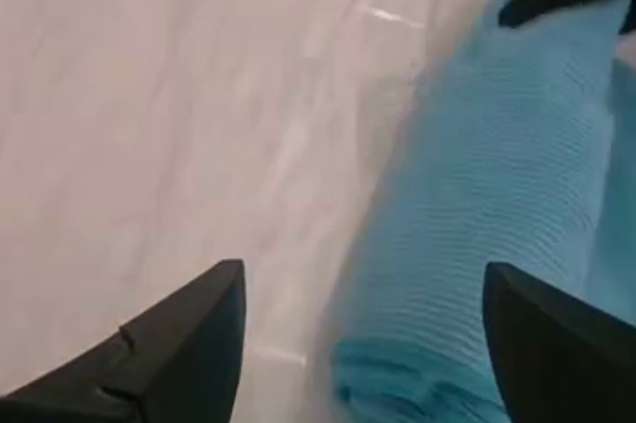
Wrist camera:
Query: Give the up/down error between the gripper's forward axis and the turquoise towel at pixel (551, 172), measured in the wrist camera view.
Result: 4 millimetres up
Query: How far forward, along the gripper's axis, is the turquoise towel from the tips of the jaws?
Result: 49 millimetres
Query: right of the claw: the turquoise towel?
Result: yes
